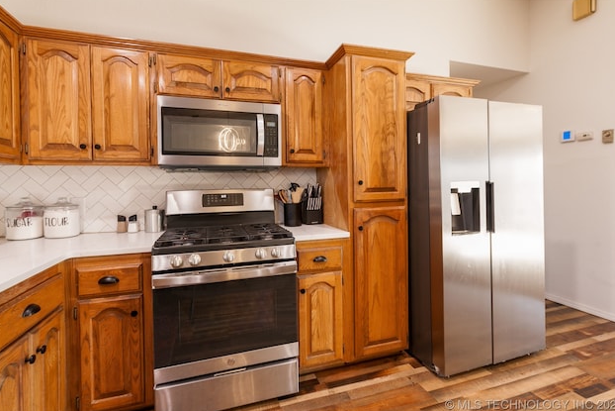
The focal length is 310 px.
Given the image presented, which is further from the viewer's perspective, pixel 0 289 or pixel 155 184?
pixel 155 184

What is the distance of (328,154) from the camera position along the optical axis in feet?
7.85

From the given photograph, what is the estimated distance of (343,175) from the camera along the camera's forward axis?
2168mm

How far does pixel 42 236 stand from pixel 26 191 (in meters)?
0.35

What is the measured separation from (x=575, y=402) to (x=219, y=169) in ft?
8.72

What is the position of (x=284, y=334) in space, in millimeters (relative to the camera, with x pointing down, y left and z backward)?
(772, 140, -1862)

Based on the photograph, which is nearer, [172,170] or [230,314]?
[230,314]

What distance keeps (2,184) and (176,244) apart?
136 centimetres

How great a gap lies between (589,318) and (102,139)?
423 cm

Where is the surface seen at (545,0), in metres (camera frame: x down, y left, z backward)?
(-2.17, -2.52, -3.27)

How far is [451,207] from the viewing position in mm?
2016

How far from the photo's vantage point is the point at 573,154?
9.90 feet

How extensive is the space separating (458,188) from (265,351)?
5.19ft

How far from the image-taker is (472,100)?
6.64 feet

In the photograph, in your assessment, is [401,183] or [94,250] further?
[401,183]

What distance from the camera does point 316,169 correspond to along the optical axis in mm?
2685

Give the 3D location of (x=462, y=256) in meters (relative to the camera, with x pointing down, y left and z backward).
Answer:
(0.33, -1.01, -2.02)

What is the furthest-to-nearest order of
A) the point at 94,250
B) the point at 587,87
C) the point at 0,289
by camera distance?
the point at 587,87 > the point at 94,250 > the point at 0,289

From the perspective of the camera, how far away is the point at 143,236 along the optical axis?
2050 mm

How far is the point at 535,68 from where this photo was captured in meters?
3.41

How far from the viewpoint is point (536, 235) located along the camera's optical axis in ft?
7.18

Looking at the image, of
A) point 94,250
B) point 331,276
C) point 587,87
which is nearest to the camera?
point 94,250

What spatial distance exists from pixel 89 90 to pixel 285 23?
1591mm
